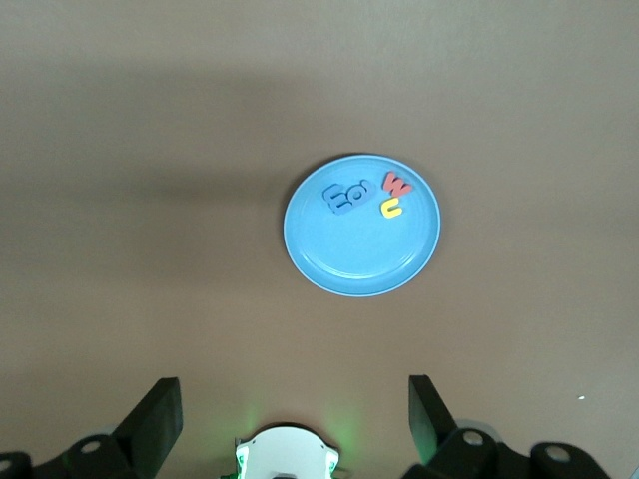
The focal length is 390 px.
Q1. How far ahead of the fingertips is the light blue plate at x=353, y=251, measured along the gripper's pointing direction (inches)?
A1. 14.2 inches

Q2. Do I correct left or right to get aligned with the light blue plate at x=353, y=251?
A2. Right

